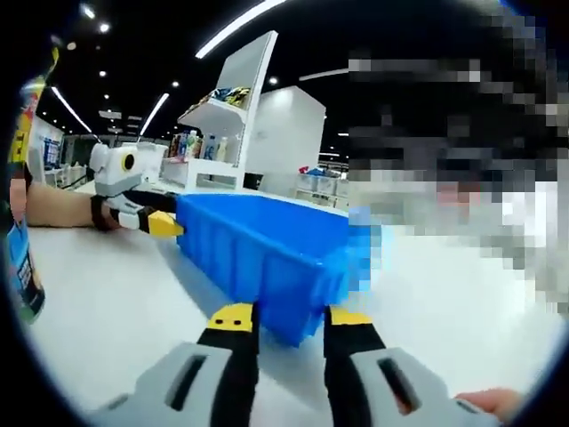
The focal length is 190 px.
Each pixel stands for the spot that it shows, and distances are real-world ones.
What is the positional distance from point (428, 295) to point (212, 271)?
0.867 ft

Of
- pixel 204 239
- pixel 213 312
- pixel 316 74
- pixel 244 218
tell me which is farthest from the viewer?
pixel 316 74

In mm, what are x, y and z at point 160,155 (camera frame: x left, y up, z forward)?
(795, 354, 870)

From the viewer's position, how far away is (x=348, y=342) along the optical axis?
0.212 feet

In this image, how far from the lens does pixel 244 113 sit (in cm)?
106.7

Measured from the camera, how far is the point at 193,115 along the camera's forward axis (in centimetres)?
107.6

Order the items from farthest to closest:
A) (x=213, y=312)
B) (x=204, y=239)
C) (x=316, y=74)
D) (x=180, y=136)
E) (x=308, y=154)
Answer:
(x=308, y=154) → (x=316, y=74) → (x=180, y=136) → (x=204, y=239) → (x=213, y=312)

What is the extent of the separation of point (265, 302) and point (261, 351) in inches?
1.48

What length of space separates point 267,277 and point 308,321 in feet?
0.124

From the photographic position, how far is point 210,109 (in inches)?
38.50

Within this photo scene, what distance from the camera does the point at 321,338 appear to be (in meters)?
0.122

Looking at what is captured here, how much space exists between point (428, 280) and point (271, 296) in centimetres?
26.2

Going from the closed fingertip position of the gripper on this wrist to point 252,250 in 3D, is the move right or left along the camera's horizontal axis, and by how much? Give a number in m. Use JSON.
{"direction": "left", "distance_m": 0.038}

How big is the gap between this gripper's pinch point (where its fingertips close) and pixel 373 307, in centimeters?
9.3

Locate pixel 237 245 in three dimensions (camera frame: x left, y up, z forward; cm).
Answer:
(4.0, -2.2, 12.8)

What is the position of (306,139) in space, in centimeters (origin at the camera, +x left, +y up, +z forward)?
(-22.5, 135.0, 316.8)

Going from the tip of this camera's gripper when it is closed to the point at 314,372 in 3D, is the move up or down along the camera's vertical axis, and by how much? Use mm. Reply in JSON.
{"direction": "down", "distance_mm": 46}

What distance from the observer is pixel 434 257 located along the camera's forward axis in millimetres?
349

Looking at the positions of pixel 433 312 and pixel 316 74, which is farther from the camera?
pixel 316 74

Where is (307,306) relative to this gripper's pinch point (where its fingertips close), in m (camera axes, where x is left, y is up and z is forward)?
(0.004, 0.005, -0.033)

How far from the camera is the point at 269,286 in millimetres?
112

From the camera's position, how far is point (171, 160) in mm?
985

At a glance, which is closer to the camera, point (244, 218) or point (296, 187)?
point (244, 218)

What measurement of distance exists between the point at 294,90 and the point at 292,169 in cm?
143.2

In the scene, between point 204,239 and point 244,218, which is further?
point 244,218

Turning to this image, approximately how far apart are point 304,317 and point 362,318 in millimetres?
34

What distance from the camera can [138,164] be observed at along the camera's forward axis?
0.768 meters
